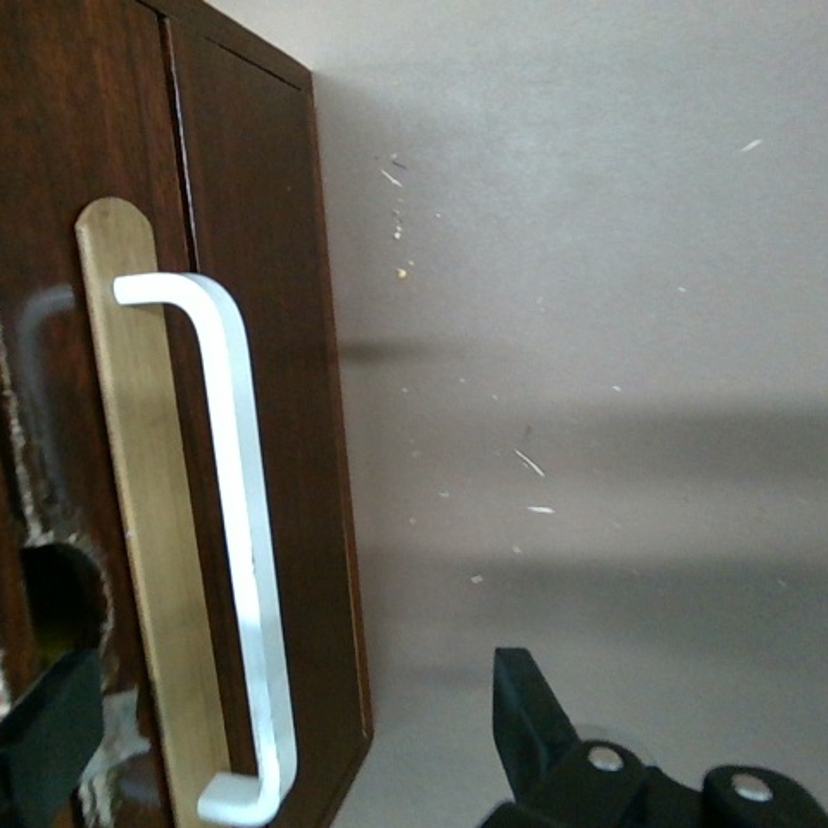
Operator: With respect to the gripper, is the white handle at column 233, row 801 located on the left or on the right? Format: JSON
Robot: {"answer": "left"}
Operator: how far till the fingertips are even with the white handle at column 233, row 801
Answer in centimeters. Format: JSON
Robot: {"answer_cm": 3.0}
